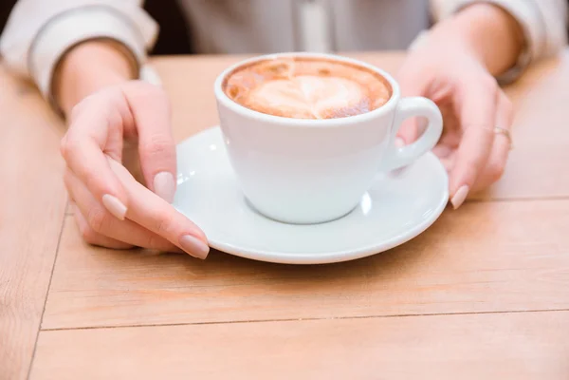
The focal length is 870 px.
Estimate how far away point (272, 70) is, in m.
0.519
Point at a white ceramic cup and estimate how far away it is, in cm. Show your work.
Position in the image: (319, 150)
Edge pixels: (231, 163), (440, 135)
Size in the image = √((440 − 231)² + (163 − 135)²) = 211 px
Actual size ≈ 11.5 cm
Distance from the camera = focal length × actual size / size in the image = 870 × 11.5 / 211 = 47.4 cm
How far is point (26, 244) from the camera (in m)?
0.495
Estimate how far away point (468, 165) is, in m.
0.523
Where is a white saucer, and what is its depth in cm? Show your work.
Position in the image: (304, 241)
Edge pixels: (174, 201), (435, 218)
Size in the image = √((435 − 174)² + (218 − 201)²) = 262 px
Actual size ≈ 14.9 cm
Distance from the camera = focal length × actual size / size in the image = 870 × 14.9 / 262 = 49.5 cm
